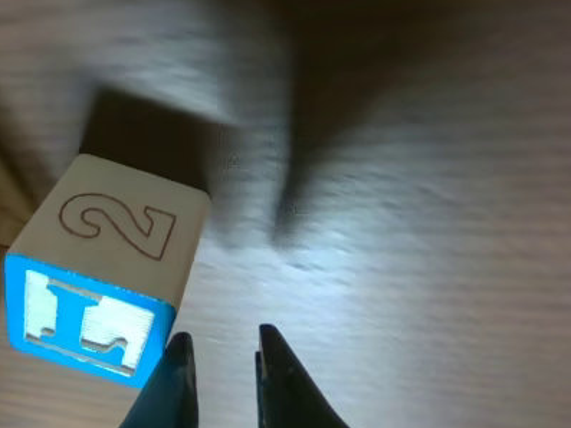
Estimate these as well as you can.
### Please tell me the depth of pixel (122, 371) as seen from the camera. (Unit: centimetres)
Around 8.9 centimetres

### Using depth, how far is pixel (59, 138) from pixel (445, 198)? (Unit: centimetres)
Around 7.8 centimetres

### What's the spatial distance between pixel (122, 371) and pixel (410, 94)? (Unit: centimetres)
Around 7.4 centimetres

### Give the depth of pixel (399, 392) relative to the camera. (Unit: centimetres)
Around 13.9 centimetres

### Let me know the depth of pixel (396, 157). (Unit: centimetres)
Around 9.0 centimetres

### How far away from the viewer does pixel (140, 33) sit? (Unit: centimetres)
Around 7.6 centimetres

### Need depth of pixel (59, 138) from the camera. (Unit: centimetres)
Around 9.0 centimetres

